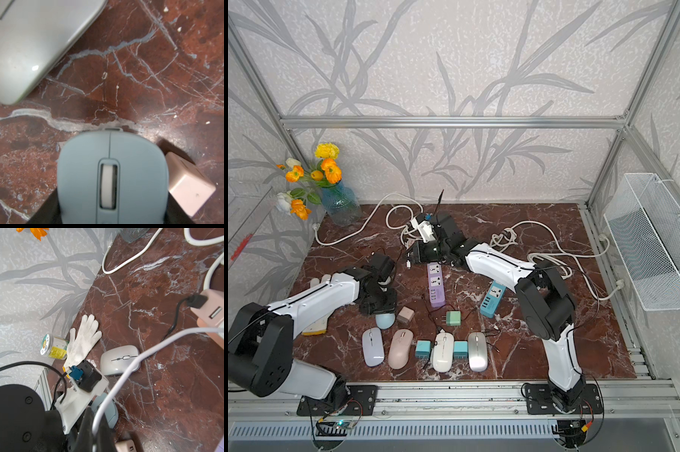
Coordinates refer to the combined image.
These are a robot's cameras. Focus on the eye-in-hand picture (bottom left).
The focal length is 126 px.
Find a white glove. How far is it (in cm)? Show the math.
Position in the image: (83, 340)
Opposite edges: (66, 358), (96, 320)
Span in the image = √((96 − 66)² + (358 − 320)²) = 48 px
Actual span ≈ 17.5 cm
Distance = focal length × actual span ÷ span in the image = 126 × 17.5 ÷ 48 = 45.9 cm
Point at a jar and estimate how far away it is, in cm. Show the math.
Position in the image: (54, 348)
Opposite edges: (41, 343), (66, 349)
Span in the image = √((66 − 41)² + (349 − 343)²) = 26 px
Actual span ≈ 9.4 cm
Distance = focal length × actual span ÷ span in the image = 126 × 9.4 ÷ 26 = 45.6 cm
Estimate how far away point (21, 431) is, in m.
0.104
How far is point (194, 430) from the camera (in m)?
0.179
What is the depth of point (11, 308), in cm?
45.1
